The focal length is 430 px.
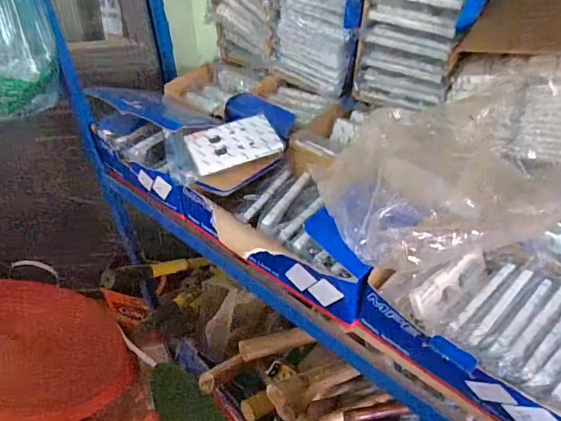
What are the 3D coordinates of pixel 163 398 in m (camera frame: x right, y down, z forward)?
(-0.307, 0.496, 1.069)

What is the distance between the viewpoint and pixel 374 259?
40.6 centimetres

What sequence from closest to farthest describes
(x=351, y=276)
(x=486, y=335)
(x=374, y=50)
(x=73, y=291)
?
(x=486, y=335) → (x=351, y=276) → (x=374, y=50) → (x=73, y=291)

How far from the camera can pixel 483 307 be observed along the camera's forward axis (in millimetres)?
433

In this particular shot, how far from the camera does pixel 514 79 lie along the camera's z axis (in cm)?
53.7

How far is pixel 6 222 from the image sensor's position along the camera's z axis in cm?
123.3

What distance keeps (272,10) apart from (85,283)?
0.995 m

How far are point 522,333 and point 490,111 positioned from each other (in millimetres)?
235

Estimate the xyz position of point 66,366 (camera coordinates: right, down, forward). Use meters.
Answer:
(-0.601, 0.436, 1.127)

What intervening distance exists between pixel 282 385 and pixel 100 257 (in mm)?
818

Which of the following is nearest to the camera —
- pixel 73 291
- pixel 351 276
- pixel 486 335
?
pixel 486 335

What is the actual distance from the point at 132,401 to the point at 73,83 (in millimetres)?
902

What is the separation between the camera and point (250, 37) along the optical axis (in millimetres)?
839

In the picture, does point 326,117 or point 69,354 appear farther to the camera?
point 69,354

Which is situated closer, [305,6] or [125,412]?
[305,6]

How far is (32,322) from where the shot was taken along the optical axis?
3.789ft

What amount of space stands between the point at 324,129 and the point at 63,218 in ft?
3.064

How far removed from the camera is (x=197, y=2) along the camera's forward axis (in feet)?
2.706

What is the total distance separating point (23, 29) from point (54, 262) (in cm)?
95.9

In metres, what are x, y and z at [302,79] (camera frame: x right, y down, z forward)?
(0.034, -0.222, 0.779)

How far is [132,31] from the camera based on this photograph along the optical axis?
2.940 ft

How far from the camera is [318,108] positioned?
718mm

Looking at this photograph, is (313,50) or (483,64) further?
(313,50)
